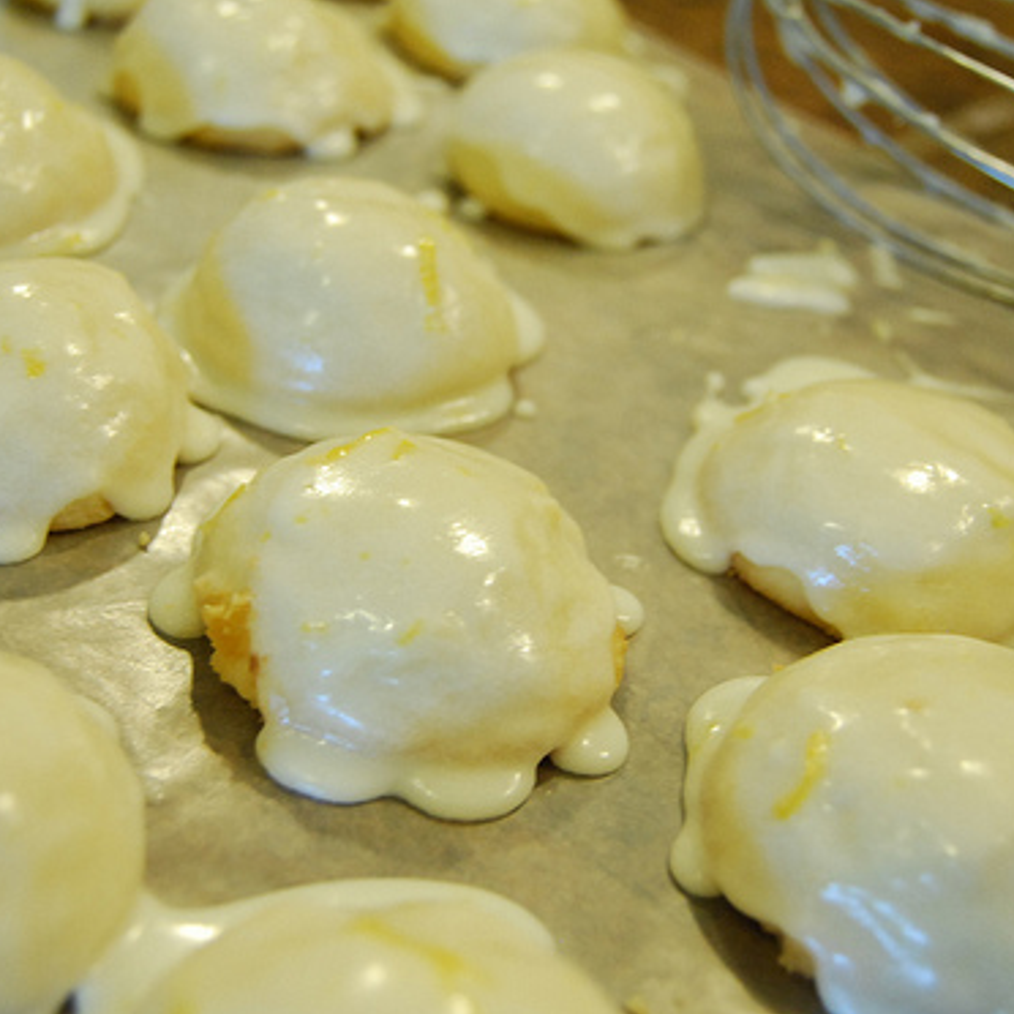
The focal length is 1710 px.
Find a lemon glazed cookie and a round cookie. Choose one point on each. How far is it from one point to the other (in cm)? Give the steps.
Lemon glazed cookie: pixel (407, 622), depth ≈ 17.5 cm
Round cookie: pixel (933, 843), depth ≈ 16.1 cm
Gap in the image plane ≈ 5.4 cm
Depth gap = 17.5 − 16.1 = 1.4 cm
Straight-line distance = √(gap in the image plane² + depth gap²) = √(5.4² + 1.4²) = 5.6 cm
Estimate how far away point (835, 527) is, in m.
0.20
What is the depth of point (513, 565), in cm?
18.1
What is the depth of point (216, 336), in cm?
21.8
